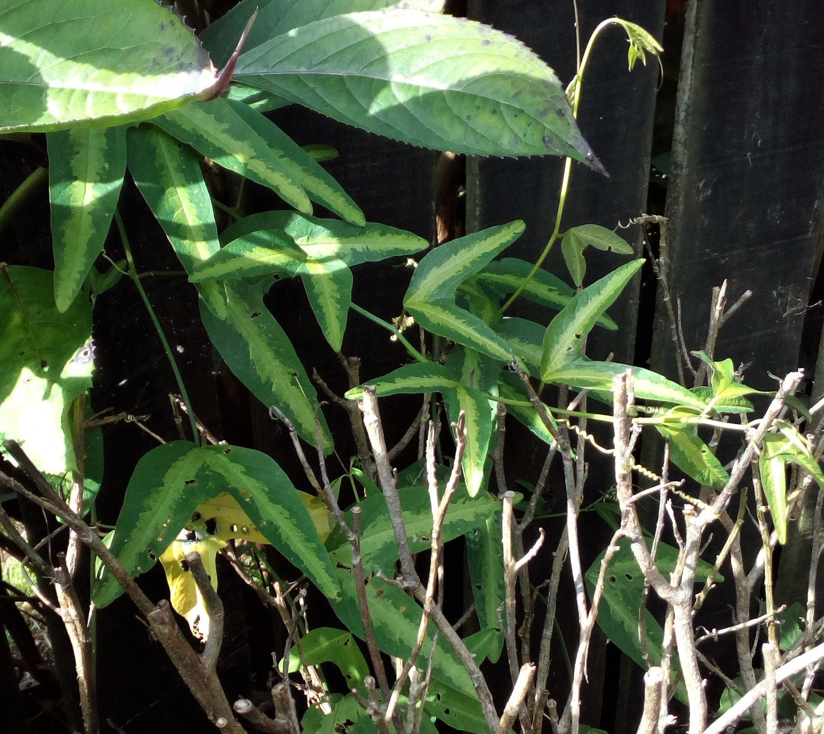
Checking: how far is the dry brown stick at (x=436, y=549) from the thin green stem at (x=567, y=164)? Give it in cm. ~29.1 cm.
the dry brown stick at (x=436, y=549) how wide
Give it in cm. ~0.6 cm.
Next: overall length of the dry brown stick at (x=436, y=549). Give it in cm. ~17.9 cm.
